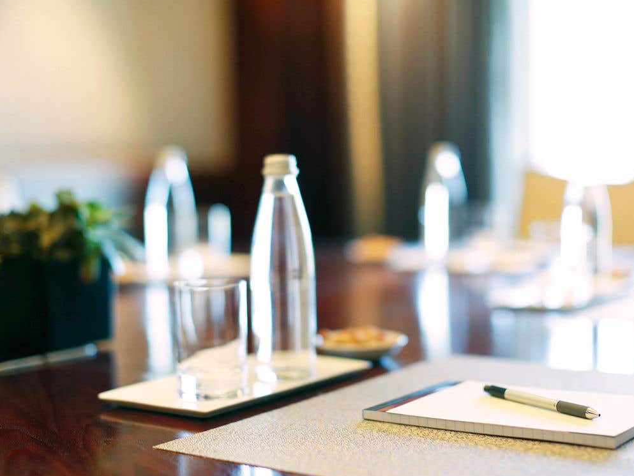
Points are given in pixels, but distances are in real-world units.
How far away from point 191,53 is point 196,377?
4343mm

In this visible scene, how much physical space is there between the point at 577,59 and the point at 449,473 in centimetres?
382

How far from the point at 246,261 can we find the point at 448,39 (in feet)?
8.14

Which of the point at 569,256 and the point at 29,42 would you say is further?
the point at 29,42

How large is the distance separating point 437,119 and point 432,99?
105 millimetres

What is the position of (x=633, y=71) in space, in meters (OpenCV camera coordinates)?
(1.45, -0.76, 3.91)

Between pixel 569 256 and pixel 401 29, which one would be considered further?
pixel 401 29

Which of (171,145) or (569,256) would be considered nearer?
(569,256)

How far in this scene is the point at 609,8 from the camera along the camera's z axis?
397 cm

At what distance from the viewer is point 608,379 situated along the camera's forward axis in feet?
2.98

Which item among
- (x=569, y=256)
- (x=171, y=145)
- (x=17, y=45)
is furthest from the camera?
(x=171, y=145)

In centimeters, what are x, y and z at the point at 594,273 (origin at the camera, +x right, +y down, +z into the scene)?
(55, 7, 169)

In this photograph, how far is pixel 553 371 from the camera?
3.14 feet

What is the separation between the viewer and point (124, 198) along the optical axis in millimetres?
4230

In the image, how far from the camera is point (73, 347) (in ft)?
3.81

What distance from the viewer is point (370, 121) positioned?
183 inches

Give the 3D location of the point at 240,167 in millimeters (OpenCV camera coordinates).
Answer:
(-456, -422, 5143)

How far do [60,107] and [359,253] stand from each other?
2.36 meters

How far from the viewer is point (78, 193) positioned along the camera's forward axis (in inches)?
153

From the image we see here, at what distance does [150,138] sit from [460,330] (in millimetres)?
3687

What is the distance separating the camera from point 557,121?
166 inches

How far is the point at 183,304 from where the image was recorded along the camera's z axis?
839 mm

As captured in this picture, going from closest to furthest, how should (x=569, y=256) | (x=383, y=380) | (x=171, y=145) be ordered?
1. (x=383, y=380)
2. (x=569, y=256)
3. (x=171, y=145)
